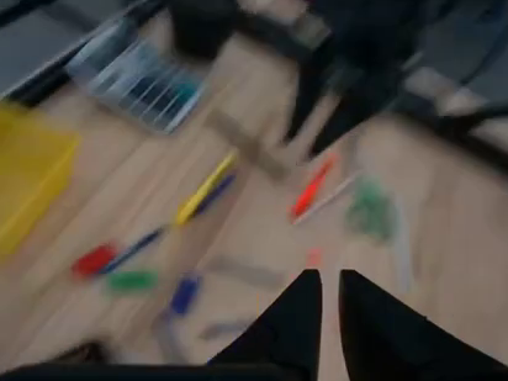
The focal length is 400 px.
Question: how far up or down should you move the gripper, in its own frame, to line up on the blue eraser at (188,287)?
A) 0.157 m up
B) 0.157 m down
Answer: B

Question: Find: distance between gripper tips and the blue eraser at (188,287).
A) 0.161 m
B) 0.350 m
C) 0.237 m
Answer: B

